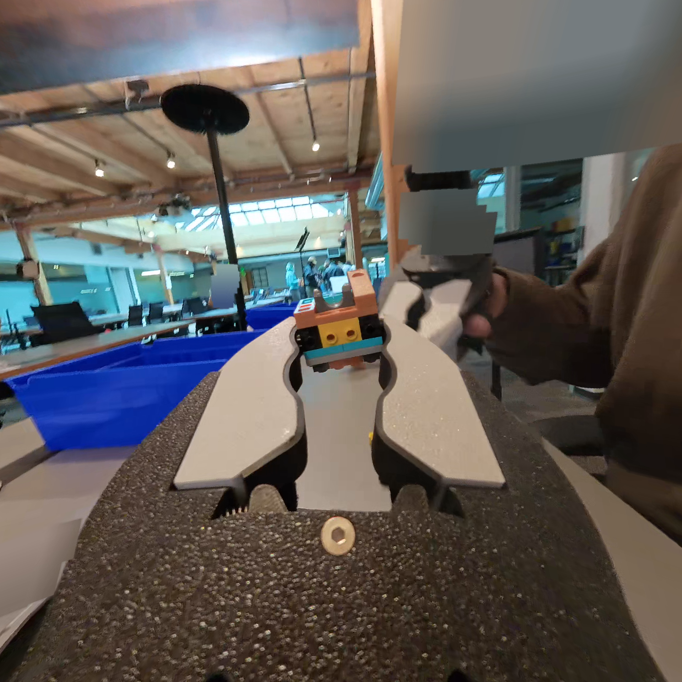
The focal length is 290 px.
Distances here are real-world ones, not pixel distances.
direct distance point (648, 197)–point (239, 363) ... 0.36m
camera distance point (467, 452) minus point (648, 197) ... -0.18m
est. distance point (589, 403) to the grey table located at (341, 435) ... 2.12m
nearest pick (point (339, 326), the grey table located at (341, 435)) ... point (339, 326)
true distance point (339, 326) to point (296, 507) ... 0.19m
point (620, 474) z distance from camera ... 0.24m
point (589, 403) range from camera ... 1.77m
